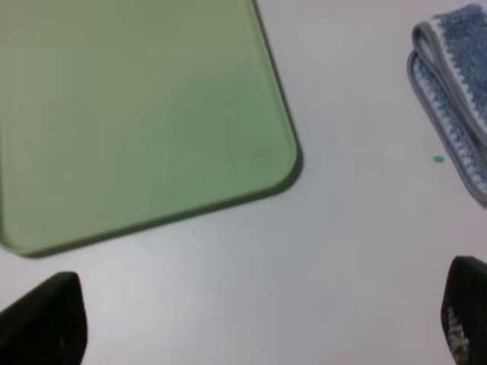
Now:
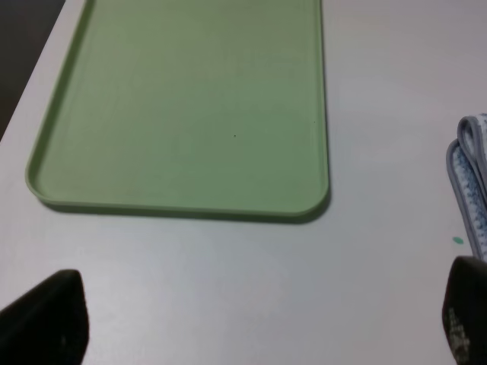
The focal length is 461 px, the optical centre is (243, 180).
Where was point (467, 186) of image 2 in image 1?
[435, 99]
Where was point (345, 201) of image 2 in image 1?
[317, 153]
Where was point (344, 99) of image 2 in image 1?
[286, 39]
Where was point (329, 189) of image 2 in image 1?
[298, 146]
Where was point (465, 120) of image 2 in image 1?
[417, 28]
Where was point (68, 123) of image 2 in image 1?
[12, 160]
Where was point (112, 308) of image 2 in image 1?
[124, 337]
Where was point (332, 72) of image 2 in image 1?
[266, 11]
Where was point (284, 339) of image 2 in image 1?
[296, 314]
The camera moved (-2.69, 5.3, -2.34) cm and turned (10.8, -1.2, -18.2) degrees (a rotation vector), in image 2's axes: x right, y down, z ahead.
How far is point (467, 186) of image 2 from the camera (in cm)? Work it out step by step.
Match in image 1: (435, 99)
Lens distortion: small
With the camera's turn undone = (435, 99) rotated by (-10.8, 1.2, 18.2) degrees = (448, 251)
Disparity in y = 251 - 186 = 65 px
Pixels from centre = 251 - 180 = 71 px
Depth = (focal length * move down - pixels from centre * move ahead) / disparity = (461 * 5.3 - 71 * (-2.34)) / 65 = (2443.3 - (-166.14)) / 65 = 2609.44 / 65 = 40.1 cm
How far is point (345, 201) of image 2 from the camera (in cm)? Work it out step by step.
Match in image 1: (317, 153)
Lens distortion: small
With the camera's turn undone = (317, 153) rotated by (-10.8, 1.2, 18.2) degrees = (319, 265)
Disparity in y = 265 - 201 = 64 px
Pixels from centre = 265 - 180 = 85 px
Depth = (focal length * move down - pixels from centre * move ahead) / disparity = (461 * 5.3 - 85 * (-2.34)) / 64 = (2443.3 - (-198.9)) / 64 = 2642.2 / 64 = 41.3 cm
